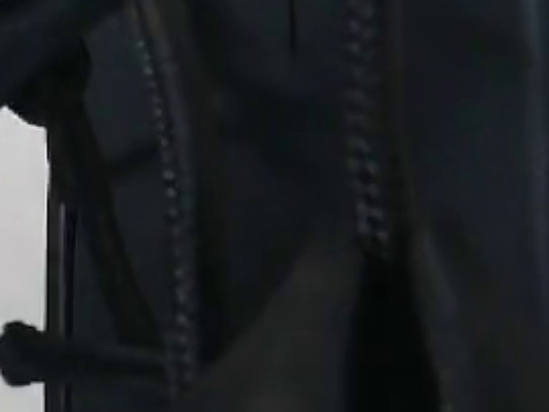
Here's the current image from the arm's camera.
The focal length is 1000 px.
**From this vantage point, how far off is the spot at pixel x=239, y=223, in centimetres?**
24.0 cm

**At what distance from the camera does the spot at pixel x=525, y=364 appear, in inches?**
3.2 in

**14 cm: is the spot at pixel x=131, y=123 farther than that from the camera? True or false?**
true

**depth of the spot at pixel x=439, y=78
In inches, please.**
8.0 in

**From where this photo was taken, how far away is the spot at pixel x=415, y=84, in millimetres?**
208 mm

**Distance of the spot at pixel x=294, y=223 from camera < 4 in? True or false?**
false

